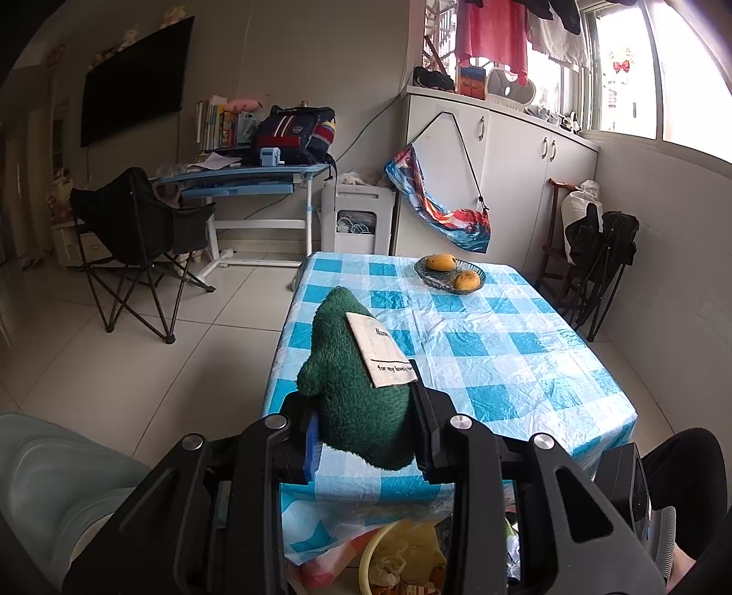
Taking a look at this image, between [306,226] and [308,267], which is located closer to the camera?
[308,267]

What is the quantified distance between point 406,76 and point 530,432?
164.2 centimetres

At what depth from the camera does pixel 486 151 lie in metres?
1.17

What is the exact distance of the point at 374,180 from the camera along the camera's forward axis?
4.581 ft

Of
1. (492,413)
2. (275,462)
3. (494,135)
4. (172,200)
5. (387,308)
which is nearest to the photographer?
(275,462)

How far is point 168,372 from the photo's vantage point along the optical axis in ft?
2.57

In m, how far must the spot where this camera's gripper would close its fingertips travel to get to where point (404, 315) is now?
0.31

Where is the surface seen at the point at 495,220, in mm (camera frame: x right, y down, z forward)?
(696, -409, 1347)

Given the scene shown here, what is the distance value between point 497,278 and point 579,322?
104.0cm

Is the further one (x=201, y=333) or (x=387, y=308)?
(x=201, y=333)

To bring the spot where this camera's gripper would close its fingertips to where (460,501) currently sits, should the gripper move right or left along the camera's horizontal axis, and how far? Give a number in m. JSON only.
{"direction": "right", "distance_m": 0.022}

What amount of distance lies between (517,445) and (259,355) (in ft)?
3.19

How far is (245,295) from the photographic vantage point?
125.5cm

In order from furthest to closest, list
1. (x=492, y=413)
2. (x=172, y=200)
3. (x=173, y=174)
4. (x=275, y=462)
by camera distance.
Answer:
1. (x=172, y=200)
2. (x=173, y=174)
3. (x=492, y=413)
4. (x=275, y=462)

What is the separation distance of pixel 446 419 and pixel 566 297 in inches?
67.54

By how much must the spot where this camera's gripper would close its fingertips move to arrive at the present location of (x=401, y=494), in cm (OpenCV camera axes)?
(3.3, 13.6, 6.9)

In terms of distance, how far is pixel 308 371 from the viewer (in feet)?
0.30

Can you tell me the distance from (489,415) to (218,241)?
5.869 feet

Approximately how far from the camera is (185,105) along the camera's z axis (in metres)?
1.18

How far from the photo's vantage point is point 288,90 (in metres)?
1.21

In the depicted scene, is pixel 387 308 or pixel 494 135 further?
pixel 494 135

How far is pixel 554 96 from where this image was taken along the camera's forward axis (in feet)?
4.05

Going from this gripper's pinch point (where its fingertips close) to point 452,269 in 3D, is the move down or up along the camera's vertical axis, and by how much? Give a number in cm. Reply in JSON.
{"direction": "up", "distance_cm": 9.3}

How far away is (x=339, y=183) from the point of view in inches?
50.49

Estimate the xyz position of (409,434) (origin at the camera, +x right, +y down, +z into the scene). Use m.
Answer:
(0.015, 0.045, 0.085)

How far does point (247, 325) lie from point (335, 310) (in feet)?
3.51

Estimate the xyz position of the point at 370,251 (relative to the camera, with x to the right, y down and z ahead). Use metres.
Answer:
(0.035, -0.237, 1.446)
